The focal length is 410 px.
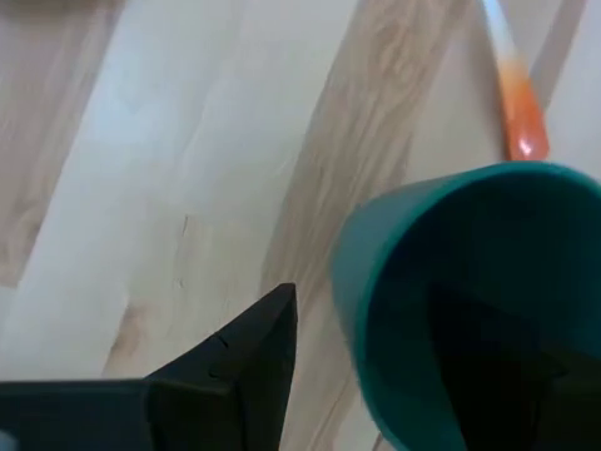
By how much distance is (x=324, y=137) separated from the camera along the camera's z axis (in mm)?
179

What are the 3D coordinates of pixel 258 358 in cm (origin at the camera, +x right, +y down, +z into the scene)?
(-0.7, 2.2, 6.7)

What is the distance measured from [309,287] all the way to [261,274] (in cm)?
2.3

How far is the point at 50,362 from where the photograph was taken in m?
0.176

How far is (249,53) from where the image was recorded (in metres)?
0.173

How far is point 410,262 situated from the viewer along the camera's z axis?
0.174m

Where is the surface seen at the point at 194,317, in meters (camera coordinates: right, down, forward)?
(-0.046, 0.040, 0.181)

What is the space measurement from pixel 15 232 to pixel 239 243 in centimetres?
9.0

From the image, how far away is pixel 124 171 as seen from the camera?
0.172 meters

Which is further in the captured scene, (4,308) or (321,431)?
(321,431)

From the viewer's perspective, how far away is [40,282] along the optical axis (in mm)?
173

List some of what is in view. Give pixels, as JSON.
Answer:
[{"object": "cup", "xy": [508, 219]}]

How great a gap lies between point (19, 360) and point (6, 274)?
36mm

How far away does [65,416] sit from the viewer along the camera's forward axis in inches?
1.46

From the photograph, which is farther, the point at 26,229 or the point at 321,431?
the point at 321,431

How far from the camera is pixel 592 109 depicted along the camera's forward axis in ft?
0.630

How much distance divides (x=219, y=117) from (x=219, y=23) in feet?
0.126
